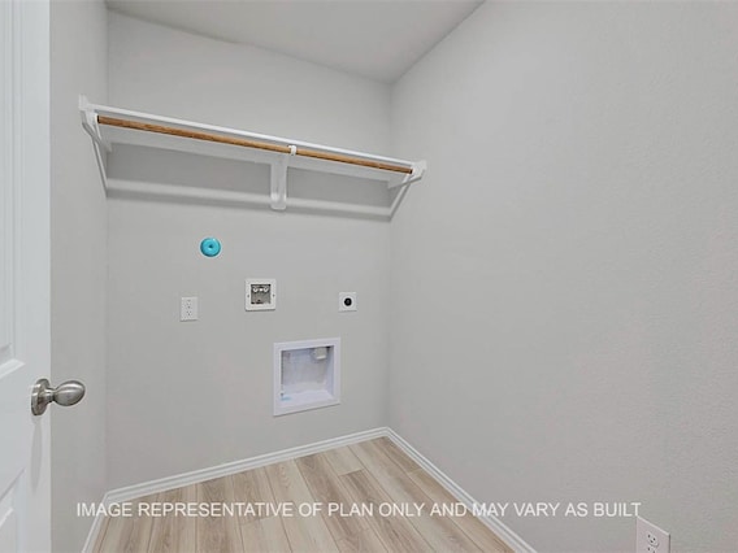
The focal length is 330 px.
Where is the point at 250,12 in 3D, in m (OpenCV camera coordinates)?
(-0.58, -1.28, 1.57)

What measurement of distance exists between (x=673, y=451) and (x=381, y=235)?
5.50 ft

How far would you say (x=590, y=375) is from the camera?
3.78 ft

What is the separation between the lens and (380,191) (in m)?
2.21

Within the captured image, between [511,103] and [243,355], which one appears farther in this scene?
[243,355]

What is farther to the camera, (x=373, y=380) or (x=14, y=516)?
(x=373, y=380)

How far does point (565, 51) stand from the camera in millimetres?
1213

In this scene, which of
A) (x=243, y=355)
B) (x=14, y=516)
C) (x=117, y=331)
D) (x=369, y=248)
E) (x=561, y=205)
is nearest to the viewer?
(x=14, y=516)

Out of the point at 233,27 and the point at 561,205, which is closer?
the point at 561,205

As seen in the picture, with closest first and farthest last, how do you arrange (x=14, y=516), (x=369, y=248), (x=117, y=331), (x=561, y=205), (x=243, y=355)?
(x=14, y=516), (x=561, y=205), (x=117, y=331), (x=243, y=355), (x=369, y=248)

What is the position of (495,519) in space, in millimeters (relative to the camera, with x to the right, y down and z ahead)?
(556, 1076, 1474)

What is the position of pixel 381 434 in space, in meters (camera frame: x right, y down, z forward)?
(0.08, 1.08, 2.26)

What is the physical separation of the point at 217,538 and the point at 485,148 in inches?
81.9

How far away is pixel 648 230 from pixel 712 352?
36cm

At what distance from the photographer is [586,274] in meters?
1.16

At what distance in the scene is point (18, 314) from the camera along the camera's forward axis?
511 mm

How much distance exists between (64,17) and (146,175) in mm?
689

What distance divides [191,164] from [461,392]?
5.96ft

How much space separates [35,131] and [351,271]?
1.66 m

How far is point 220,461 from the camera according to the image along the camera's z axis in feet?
5.87

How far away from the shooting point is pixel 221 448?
1789 millimetres

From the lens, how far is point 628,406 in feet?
3.45

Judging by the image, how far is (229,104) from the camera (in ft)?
5.83
